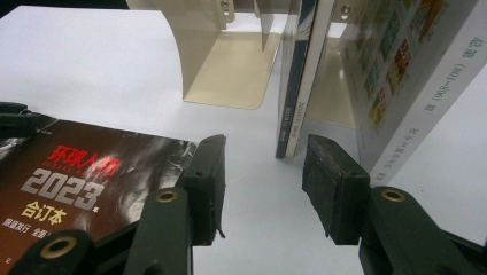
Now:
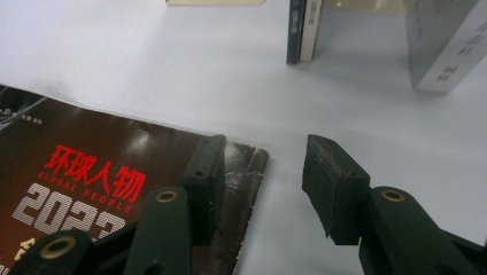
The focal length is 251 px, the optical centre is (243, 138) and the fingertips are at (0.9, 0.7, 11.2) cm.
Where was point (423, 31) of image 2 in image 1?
[365, 145]
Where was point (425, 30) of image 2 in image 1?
[367, 144]
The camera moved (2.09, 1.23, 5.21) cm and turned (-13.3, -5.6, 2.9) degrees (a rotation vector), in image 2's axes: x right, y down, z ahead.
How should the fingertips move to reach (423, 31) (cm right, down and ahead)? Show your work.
Match in image 1: (365, 145)
Lens distortion: small
Without the rotation = (365, 145) rotated by (13.3, 5.6, -2.9) degrees = (399, 77)
Disparity in y = 77 − 31 = 46 px
Pixels from centre = 77 − 138 = -61 px
Depth = (focal length × move down − pixels from centre × move ahead) ÷ disparity = (251 × 1.23 − (-61) × 5.21) ÷ 46 = (308.73 − (-317.81)) ÷ 46 = 626.54 ÷ 46 = 13.6 cm
Right of the camera ≈ 9.9 cm
Down from the camera ≈ -5.9 cm
Offset = (right, down, depth) − fingertips = (9.9, -5.9, 13.6) − (0.9, 0.7, 11.2) = (9.0, -6.6, 2.4) cm
Would the fingertips close on that exact spot? no
